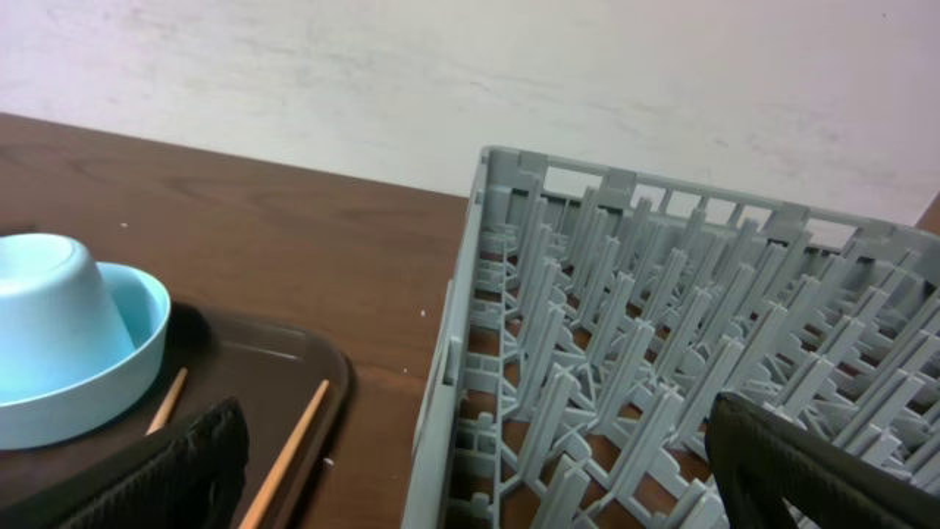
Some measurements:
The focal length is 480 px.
[INFO] fingers closest to the chopstick at x=269, y=487 or the cup: the chopstick
